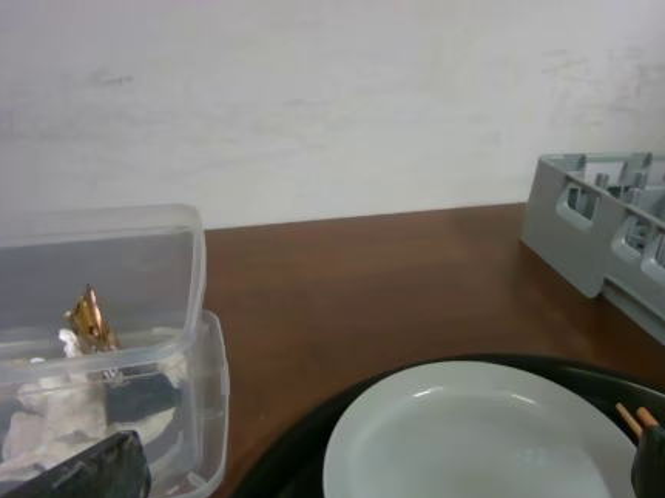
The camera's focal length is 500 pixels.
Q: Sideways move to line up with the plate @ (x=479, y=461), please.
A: right by 5.3 centimetres
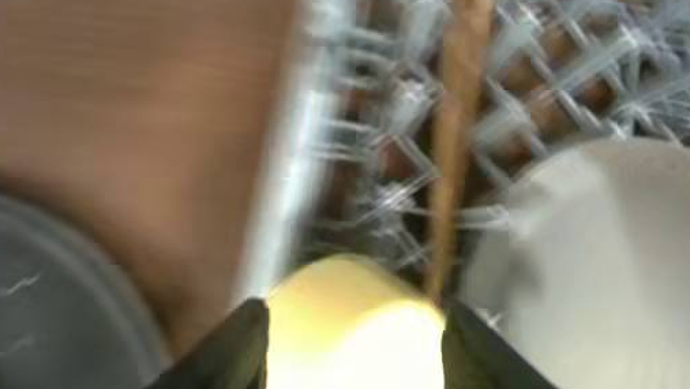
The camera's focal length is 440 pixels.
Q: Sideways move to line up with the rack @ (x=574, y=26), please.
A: right by 16.2 centimetres
